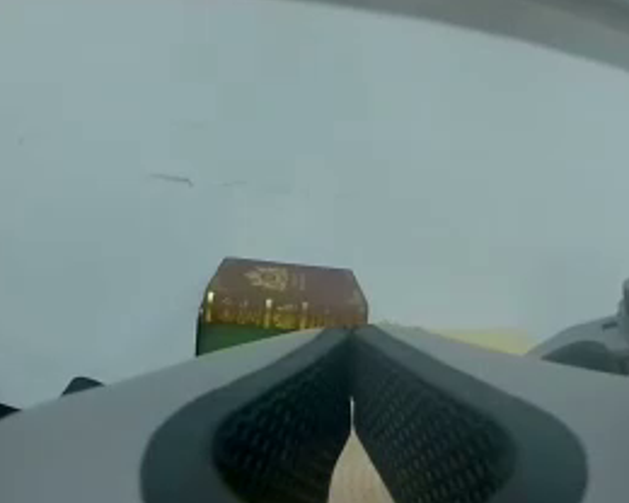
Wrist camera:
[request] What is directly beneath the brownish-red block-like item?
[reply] Something green is under it.
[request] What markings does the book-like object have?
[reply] It has a gold emblem and gold decorative markings.
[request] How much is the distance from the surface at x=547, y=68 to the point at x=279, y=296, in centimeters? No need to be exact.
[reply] 68 centimeters
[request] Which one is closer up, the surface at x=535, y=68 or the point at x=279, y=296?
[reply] the point at x=279, y=296
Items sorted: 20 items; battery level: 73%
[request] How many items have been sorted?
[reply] 20 items
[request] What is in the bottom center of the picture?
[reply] It is a gripper with dark, textured inner pads.
